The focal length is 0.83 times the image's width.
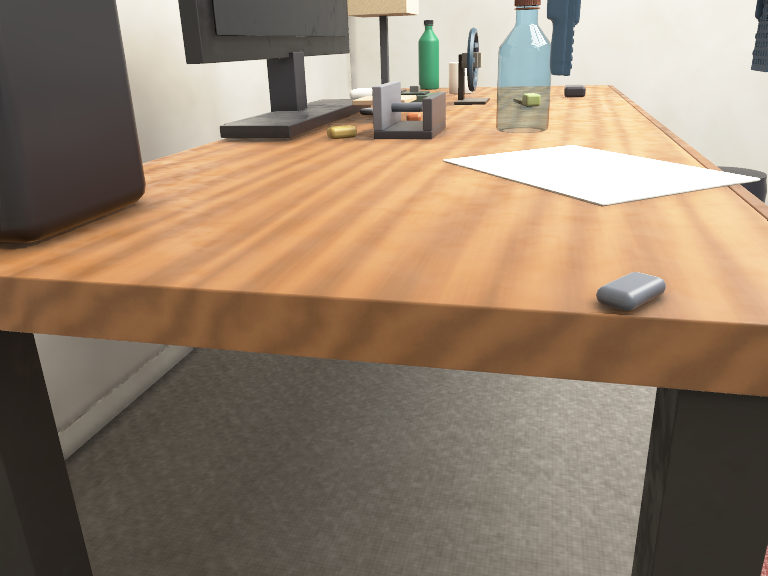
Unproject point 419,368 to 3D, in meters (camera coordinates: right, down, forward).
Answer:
(0.104, 0.235, 1.879)

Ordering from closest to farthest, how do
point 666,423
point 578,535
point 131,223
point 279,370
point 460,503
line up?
point 666,423, point 131,223, point 578,535, point 460,503, point 279,370

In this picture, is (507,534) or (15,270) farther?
(507,534)

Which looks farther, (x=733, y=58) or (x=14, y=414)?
(x=733, y=58)

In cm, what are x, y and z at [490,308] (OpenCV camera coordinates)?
(6.4, 1.2, 38.6)

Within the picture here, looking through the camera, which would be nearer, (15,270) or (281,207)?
(15,270)

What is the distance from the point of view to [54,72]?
53.8cm

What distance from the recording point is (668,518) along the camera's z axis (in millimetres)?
446

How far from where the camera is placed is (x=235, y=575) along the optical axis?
1.161 meters

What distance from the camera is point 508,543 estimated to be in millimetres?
1215

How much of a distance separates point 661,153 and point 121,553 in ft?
3.825

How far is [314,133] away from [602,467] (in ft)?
3.103

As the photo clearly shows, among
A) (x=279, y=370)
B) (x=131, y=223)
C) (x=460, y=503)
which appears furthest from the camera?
(x=279, y=370)

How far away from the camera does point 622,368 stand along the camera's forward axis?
1.243 ft

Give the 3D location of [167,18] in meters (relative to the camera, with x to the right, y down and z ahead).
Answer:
(-0.614, -0.764, 1.822)

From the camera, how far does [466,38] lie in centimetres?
331.9

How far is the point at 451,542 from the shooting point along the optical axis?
1222 mm

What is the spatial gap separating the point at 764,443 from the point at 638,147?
60.4 cm

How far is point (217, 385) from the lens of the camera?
1.821 metres

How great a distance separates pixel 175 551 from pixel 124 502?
0.692 ft

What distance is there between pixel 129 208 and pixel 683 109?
3.186m

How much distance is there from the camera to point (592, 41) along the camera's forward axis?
125.41 inches

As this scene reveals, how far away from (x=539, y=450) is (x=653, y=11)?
250.9 centimetres
